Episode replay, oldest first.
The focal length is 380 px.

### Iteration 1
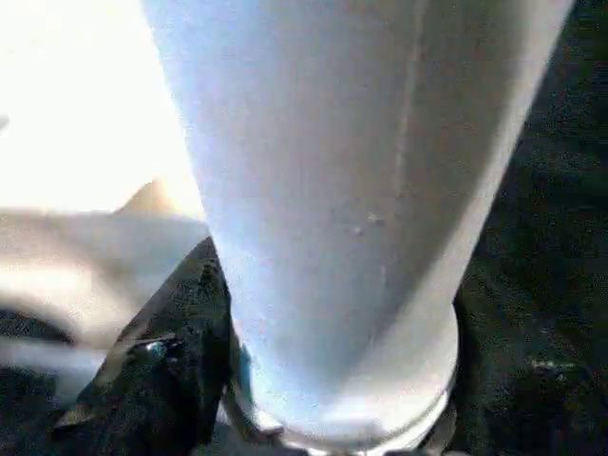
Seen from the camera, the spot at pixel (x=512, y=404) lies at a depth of 2.5 inches.
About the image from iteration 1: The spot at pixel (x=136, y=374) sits 2.4 inches from the camera.

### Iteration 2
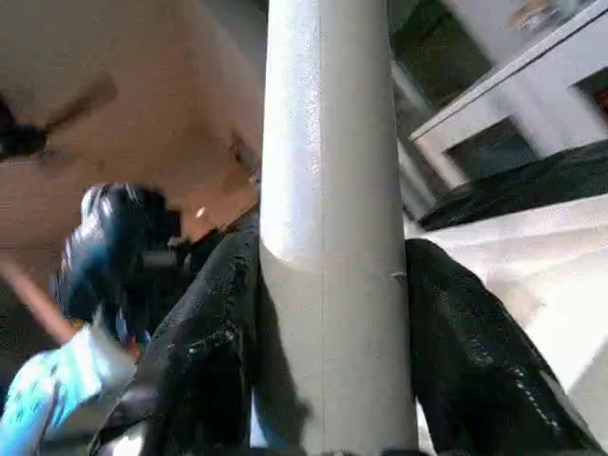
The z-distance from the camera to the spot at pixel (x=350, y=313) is 3.1 inches.
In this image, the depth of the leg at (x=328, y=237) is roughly 3.3 inches.
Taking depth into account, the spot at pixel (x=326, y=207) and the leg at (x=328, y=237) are 0.3 inches apart.
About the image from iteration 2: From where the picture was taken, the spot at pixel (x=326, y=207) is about 3.4 inches away.
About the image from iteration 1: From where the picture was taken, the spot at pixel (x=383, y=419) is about 2.9 inches away.
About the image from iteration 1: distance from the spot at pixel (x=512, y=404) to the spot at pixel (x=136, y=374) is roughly 2.5 inches
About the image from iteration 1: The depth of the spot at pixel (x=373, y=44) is 1.4 inches.
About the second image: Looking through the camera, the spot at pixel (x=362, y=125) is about 3.7 inches away.
